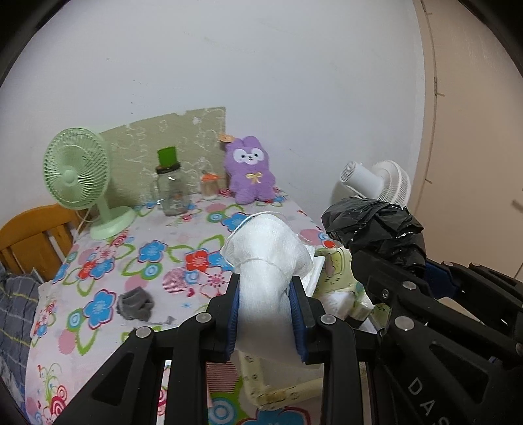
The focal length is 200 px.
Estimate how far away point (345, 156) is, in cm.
77.9
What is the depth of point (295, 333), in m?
0.08
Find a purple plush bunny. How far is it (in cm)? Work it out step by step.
Location: (250, 170)
Edge pixels: (227, 175), (269, 167)
Size in the image = √((269 - 227)² + (175 - 167)²) = 43 px
Real size ≈ 12.6 cm
Distance from the camera = focal length · real size / size in the image = 200 · 12.6 / 43 = 58.6 cm
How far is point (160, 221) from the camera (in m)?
0.51
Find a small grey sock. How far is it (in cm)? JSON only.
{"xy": [136, 304], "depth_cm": 24.3}
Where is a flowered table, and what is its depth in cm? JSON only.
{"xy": [108, 262], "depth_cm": 36.8}
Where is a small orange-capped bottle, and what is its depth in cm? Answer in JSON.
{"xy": [209, 186], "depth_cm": 59.2}
